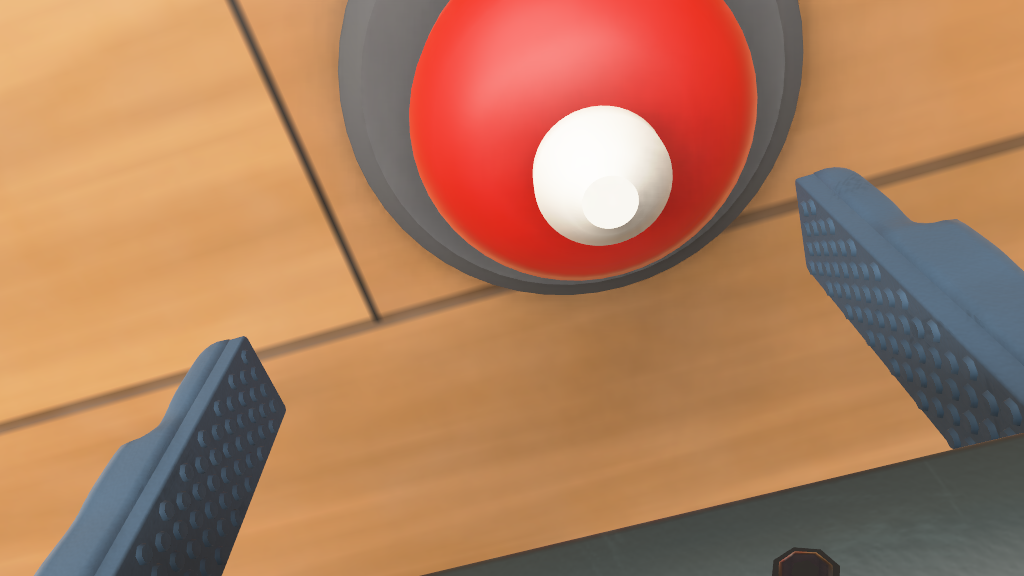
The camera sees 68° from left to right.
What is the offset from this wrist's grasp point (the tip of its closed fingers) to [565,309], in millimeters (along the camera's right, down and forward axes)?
(15, 4, 92)

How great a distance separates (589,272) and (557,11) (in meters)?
0.061

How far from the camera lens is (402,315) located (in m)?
0.245

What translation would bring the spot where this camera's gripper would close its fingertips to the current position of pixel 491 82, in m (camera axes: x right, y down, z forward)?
(-0.006, -0.045, 0.004)

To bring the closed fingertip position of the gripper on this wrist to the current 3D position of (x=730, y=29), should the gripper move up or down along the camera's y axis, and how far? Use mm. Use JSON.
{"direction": "up", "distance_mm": 58}

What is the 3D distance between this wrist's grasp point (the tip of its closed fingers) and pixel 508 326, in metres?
0.096

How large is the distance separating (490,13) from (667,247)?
6.8 cm

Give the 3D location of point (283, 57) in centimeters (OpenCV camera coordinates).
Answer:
(-6.2, -6.2, 20.6)

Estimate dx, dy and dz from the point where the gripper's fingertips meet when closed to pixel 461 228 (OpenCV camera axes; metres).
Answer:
(-0.014, -0.017, 0.031)

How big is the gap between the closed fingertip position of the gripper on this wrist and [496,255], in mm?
36

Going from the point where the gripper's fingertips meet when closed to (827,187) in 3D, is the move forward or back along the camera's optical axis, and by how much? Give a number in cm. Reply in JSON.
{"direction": "back", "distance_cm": 1.9}

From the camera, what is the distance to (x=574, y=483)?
28.0cm

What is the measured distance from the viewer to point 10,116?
212 millimetres

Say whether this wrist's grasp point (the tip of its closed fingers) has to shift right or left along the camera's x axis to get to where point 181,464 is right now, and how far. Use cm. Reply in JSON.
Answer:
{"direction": "left", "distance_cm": 5.5}

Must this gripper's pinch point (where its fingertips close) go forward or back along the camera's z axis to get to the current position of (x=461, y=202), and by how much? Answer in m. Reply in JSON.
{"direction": "forward", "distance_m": 0.021}

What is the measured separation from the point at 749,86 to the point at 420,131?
0.074 meters

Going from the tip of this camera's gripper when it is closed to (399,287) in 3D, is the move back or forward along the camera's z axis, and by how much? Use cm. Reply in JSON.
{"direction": "forward", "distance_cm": 8.8}

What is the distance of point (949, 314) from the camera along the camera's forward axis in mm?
96

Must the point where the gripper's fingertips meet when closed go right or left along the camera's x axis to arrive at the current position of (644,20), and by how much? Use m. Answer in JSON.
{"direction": "right", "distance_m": 0.025}

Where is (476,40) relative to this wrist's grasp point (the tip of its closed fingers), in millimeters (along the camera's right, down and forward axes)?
(-9, -54, 5)
